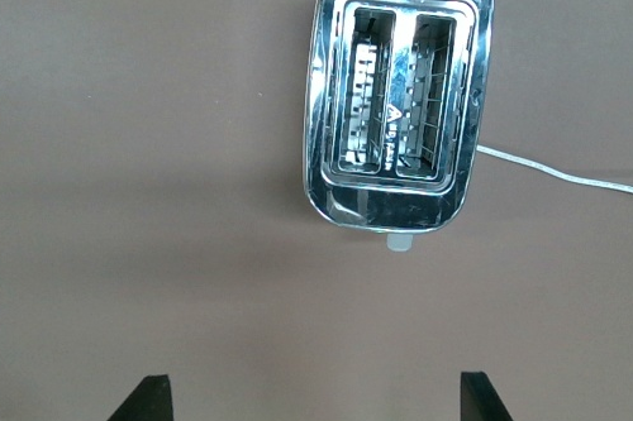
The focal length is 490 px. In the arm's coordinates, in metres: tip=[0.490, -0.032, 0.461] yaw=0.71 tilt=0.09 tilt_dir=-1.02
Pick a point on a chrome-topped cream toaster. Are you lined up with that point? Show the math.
Chrome-topped cream toaster: pixel (399, 85)
Where the gripper would land: (337, 206)
Offset right in the image ≈ 0.055 m
Offset up in the image ≈ 0.107 m
Image right, in the arm's axes = (cos(yaw), sin(yaw)) = (cos(0.71), sin(0.71)) = (0.758, 0.652)
Image up, in the arm's axes = (-sin(yaw), cos(yaw)) = (-0.652, 0.758)
Move = offset right · image right + offset up · image up = 0.055 · (0.758, 0.652) + 0.107 · (-0.652, 0.758) = (-0.028, 0.117) m
Target = tip + move = (0.490, -0.032) + (-0.028, 0.117) = (0.462, 0.085) m
Length of the move = √((-0.028)² + 0.117²) = 0.120 m
Lined up (within 0.02 m)? 0.120 ≥ 0.02, so no
